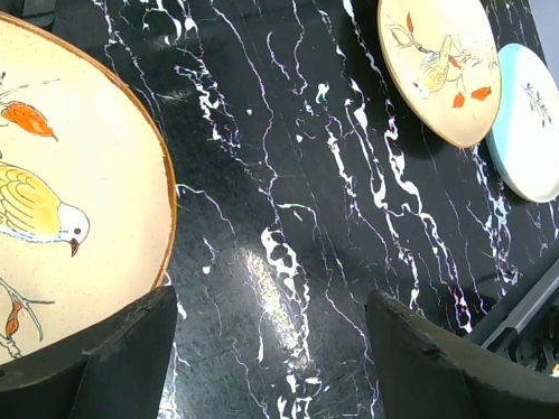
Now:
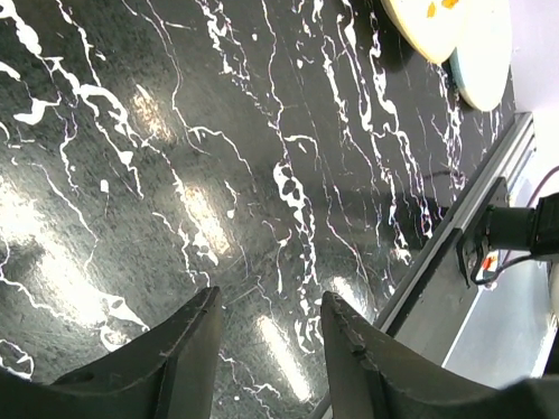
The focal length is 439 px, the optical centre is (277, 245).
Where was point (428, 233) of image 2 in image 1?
[466, 327]
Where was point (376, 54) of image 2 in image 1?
[393, 136]
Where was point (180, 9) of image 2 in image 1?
[172, 84]
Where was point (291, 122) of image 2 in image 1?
[286, 190]
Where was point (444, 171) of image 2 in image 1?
[487, 262]
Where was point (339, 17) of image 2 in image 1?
[348, 101]
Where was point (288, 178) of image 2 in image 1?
[278, 244]
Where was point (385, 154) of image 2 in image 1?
[405, 234]
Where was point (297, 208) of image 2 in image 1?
[288, 275]
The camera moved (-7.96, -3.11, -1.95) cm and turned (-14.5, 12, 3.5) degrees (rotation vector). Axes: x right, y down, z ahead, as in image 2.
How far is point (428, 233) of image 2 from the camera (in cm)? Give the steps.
Match in image 1: (466, 327)
Lens distortion: small
Without the rotation = (466, 327) rotated by (14.5, -12, -3.5) degrees = (364, 205)
Disparity in x = 364 - 428 = -64 px
Pixels from centre = 364 - 277 = 87 px
Depth = (focal length * move right - pixels from centre * move ahead) / disparity = (439 * (-7.96) - 87 * (-1.95)) / (-64) = (-3494.44 - (-169.65)) / (-64) = -3324.79 / (-64) = 51.9 cm
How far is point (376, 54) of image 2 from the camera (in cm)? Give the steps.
Match in image 1: (393, 136)
Lens distortion: small
Without the rotation = (393, 136) rotated by (14.5, -12, -3.5) degrees = (294, 8)
Disparity in x = 294 - 376 = -82 px
Pixels from centre = 294 - 277 = 17 px
Depth = (focal length * move right - pixels from centre * move ahead) / disparity = (439 * (-7.96) - 17 * (-1.95)) / (-82) = (-3494.44 - (-33.15)) / (-82) = -3461.29 / (-82) = 42.2 cm
